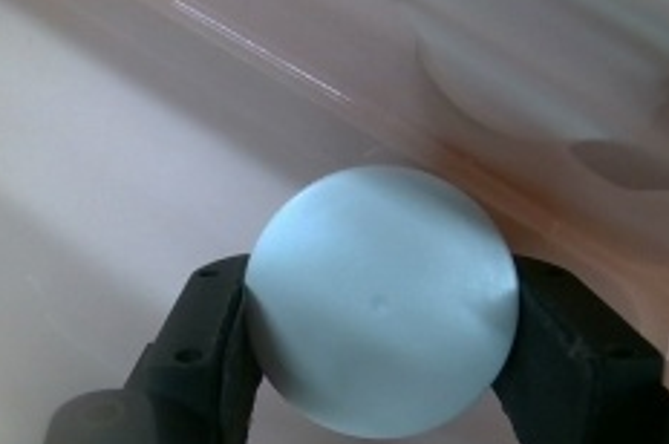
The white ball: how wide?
About 3.8cm
